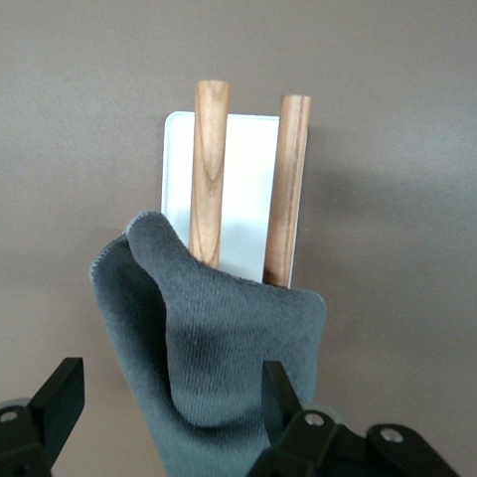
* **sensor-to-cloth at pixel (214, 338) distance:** 177 mm
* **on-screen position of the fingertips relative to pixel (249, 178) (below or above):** below
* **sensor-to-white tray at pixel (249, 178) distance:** 295 mm
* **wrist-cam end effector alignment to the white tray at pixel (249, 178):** right: 51 mm / up: 100 mm
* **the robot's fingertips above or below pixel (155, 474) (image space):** above
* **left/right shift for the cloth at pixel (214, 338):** right: 18 mm
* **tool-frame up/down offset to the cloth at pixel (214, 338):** up: 17 mm
